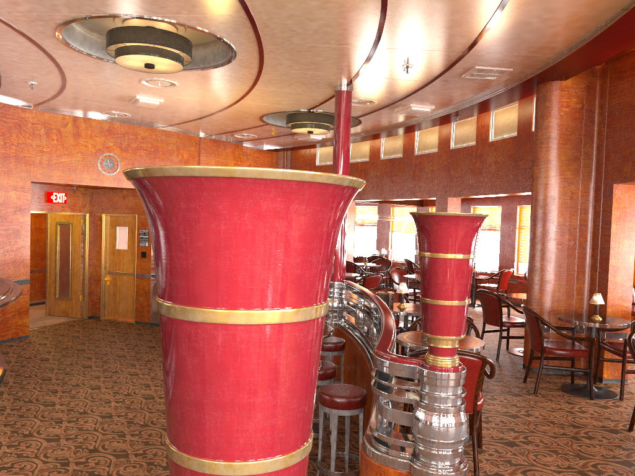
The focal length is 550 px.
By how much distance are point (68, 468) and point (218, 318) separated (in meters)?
4.21

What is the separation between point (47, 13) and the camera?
14.9 feet

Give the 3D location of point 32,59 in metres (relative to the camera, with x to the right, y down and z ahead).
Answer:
(-3.05, -2.00, 5.89)

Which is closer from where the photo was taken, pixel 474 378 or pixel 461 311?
pixel 461 311

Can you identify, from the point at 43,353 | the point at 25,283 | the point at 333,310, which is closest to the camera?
the point at 333,310

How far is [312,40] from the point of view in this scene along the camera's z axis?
498 centimetres

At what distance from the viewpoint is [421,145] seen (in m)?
9.84

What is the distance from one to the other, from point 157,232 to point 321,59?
5.10m

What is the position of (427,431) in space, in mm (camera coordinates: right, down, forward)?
(537, 909, 2685)

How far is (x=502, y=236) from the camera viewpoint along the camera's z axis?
38.2ft

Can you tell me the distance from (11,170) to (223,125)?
3391 mm

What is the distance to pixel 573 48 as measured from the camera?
4.90 meters

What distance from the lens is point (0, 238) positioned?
8093 mm

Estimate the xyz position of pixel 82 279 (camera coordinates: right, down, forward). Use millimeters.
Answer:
(-4421, 645, 10358)

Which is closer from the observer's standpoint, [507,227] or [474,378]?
[474,378]

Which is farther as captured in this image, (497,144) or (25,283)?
(25,283)

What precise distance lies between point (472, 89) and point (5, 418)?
609 centimetres

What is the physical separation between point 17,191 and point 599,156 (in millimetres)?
7942

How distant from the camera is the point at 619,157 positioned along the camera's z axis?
5517 mm

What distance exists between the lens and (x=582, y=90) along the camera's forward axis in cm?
587

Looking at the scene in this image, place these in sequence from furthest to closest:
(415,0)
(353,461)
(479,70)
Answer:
(479,70) > (353,461) > (415,0)

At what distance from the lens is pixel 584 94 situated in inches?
231

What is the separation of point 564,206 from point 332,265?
5.69 m
